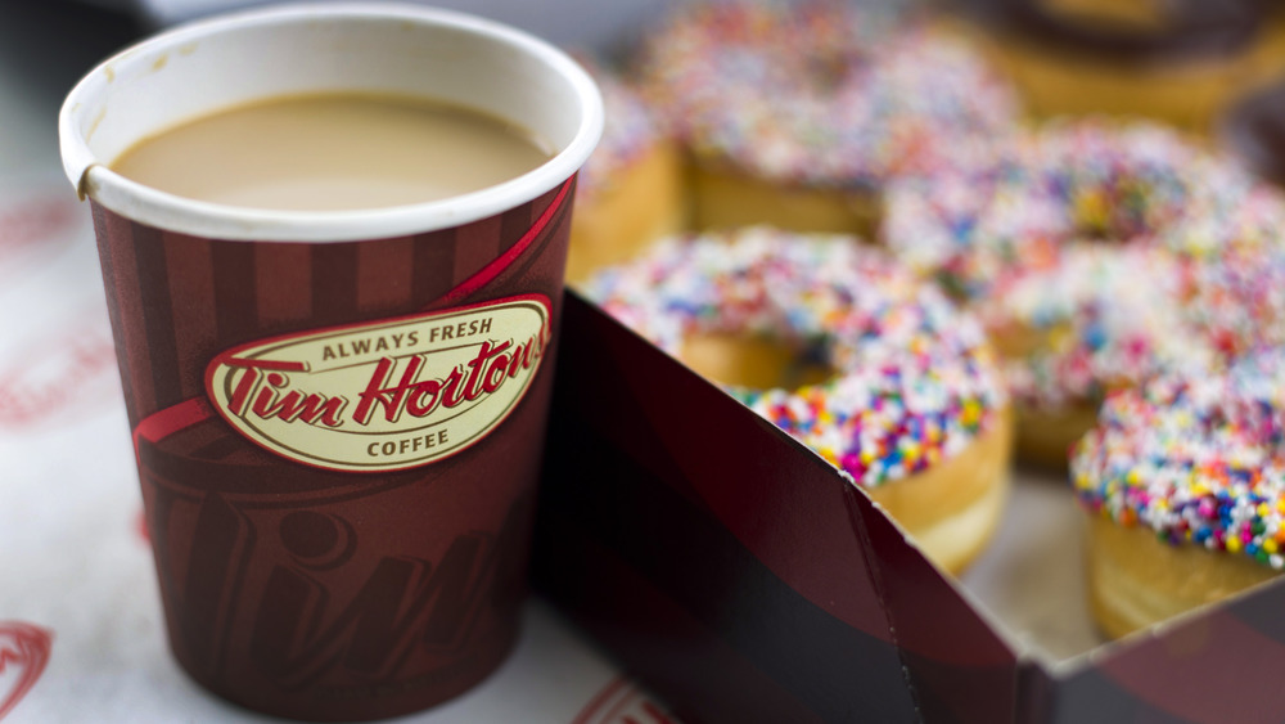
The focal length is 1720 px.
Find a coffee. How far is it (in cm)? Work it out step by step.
Position in the image: (334, 154)
Endpoints: (111, 166), (542, 147)
Size in pixels = sqrt((542 - 111)**2 + (166 - 147)**2) = 431 px
Real size ~ 6.9 cm
Depth = focal length * real size / size in pixels = 1720 * 6.9 / 431 = 27.5 cm
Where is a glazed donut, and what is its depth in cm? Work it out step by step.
Position in the image: (865, 355)
Endpoints: (657, 247), (1004, 479)
Size in pixels = sqrt((1004 - 657)**2 + (479 - 247)**2) = 417 px
Real size ~ 8.2 cm
Depth = focal length * real size / size in pixels = 1720 * 8.2 / 417 = 33.8 cm
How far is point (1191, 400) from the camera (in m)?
0.32
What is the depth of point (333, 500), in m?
0.26
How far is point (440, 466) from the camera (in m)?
0.26
